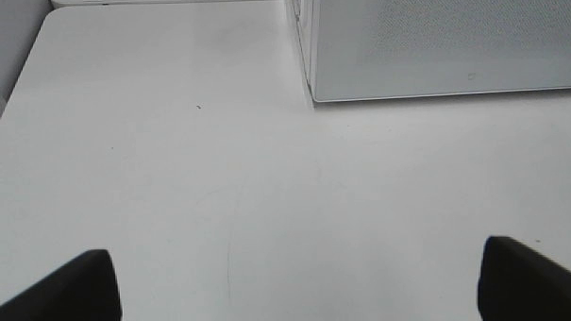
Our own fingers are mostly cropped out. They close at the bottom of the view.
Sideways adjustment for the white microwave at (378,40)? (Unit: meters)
0.084 meters right, approximately.

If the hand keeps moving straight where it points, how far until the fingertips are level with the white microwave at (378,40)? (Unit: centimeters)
It's 38.5 centimeters.

